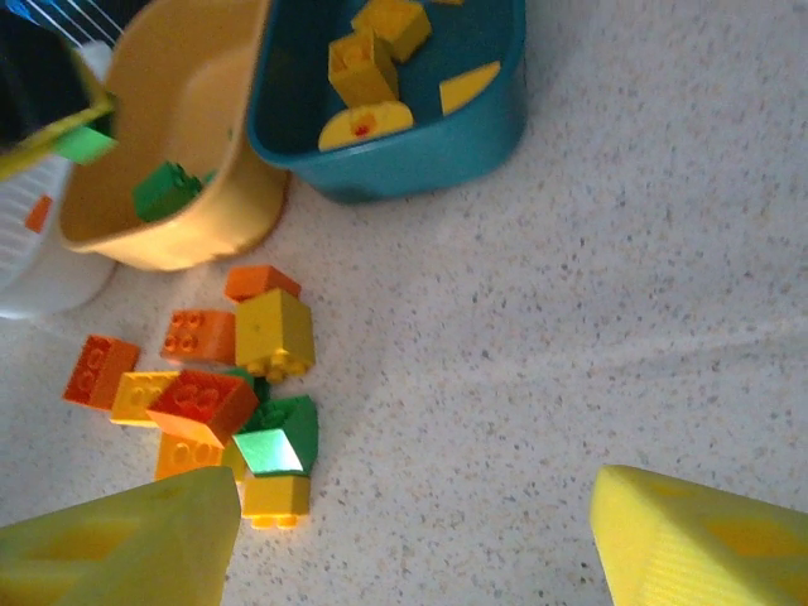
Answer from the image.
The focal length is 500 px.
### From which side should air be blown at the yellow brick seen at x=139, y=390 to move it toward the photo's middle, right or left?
left

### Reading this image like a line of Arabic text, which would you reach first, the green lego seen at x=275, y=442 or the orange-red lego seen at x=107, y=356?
the green lego

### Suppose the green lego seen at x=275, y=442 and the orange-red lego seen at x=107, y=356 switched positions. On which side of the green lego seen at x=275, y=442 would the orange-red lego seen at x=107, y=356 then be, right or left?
right

